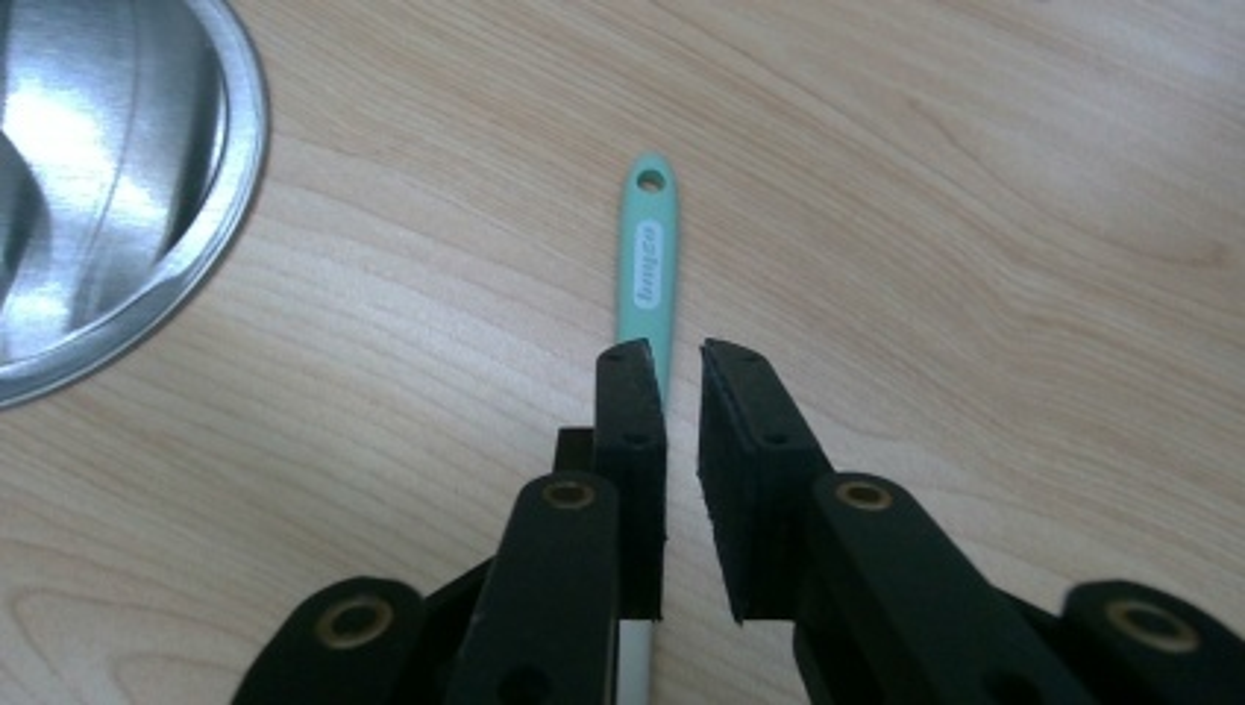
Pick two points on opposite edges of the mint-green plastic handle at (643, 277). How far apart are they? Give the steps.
Physical span ≈ 1.5 cm
Edge pixels: (618, 277), (676, 277)
Span in pixels = 676 - 618 = 58 px
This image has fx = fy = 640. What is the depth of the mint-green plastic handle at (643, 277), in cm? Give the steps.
Depth = focal length * physical span / span in pixels = 640 * 1.5 / 58 = 16.6 cm
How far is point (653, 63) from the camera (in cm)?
18.7
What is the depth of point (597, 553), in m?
0.061
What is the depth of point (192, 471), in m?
0.152
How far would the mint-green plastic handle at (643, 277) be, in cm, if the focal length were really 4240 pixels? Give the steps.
Depth = focal length * physical span / span in pixels = 4240 * 1.5 / 58 = 109.7 cm
